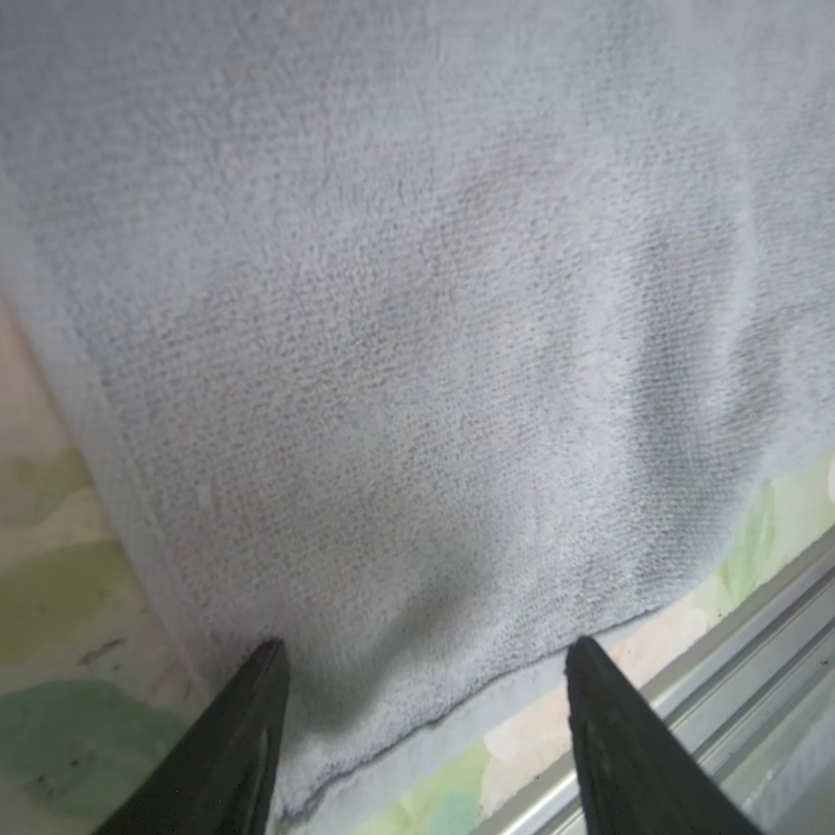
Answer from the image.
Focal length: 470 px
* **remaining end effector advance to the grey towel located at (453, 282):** 3.0 centimetres.
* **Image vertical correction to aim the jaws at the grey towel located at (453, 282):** Up.
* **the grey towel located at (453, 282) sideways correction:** Right 0.6 centimetres.
